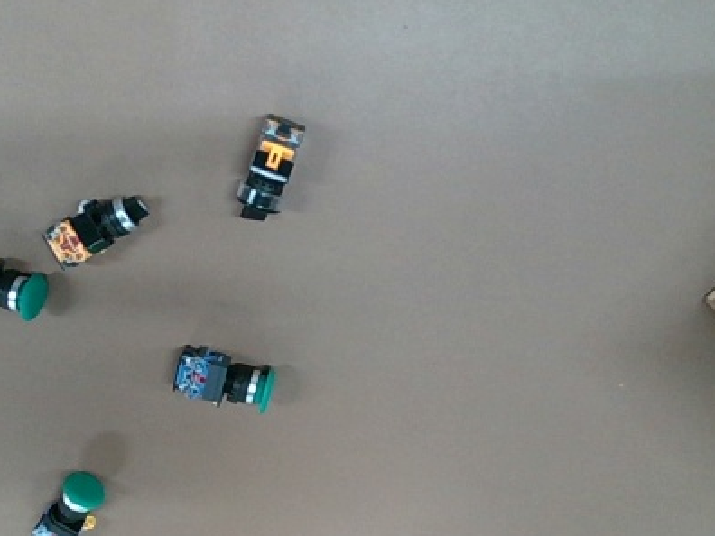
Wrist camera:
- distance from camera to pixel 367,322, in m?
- 0.572 metres
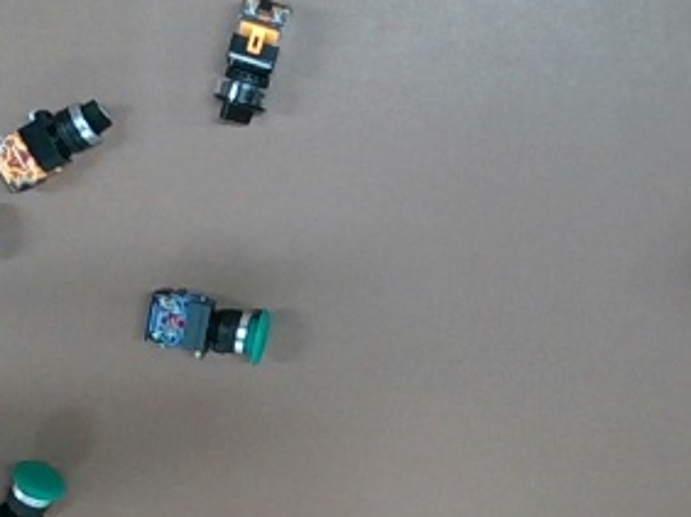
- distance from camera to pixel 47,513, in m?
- 0.661 metres
